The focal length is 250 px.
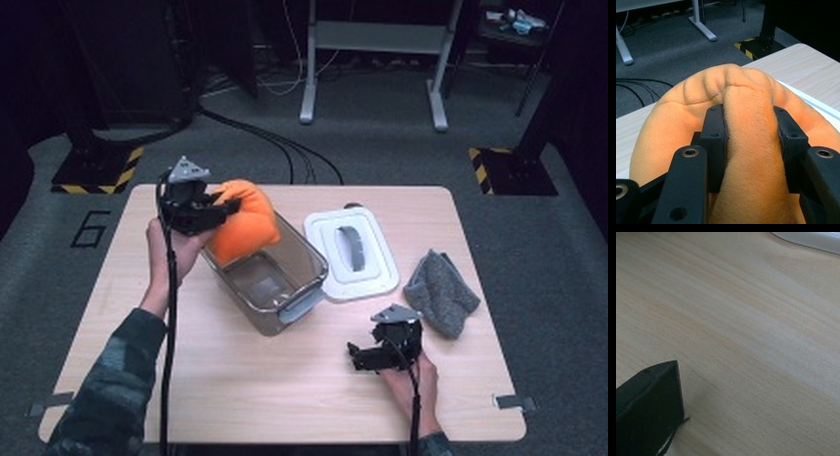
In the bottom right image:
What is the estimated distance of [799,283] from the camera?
0.406 ft

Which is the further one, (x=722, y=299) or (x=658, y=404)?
(x=722, y=299)

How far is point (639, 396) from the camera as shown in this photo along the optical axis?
6.6 centimetres

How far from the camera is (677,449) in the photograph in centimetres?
9.5

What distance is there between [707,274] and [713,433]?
8.2 centimetres

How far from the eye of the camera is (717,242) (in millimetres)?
147

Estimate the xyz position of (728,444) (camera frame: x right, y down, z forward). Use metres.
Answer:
(0.000, 0.037, 0.093)

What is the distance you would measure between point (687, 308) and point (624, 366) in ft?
0.125

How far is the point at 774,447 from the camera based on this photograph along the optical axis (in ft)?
0.291

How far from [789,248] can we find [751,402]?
0.090 m

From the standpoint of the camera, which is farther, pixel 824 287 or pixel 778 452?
pixel 824 287

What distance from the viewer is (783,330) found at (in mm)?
112

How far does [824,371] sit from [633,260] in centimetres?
11.9

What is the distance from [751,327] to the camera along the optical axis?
0.116 meters

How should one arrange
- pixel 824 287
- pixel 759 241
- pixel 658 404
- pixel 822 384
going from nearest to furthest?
1. pixel 658 404
2. pixel 822 384
3. pixel 824 287
4. pixel 759 241

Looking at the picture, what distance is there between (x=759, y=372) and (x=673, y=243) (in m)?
0.095

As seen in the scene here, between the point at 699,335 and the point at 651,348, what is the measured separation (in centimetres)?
2.2

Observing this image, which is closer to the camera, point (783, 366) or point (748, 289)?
point (783, 366)

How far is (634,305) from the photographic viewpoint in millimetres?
133

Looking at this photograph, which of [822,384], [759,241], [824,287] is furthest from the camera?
[759,241]

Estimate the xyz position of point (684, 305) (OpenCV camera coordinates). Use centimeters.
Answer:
(-2.0, -1.9, 12.9)

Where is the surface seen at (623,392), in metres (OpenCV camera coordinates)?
(-0.026, 0.012, 0.068)

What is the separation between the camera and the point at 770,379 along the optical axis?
0.102m
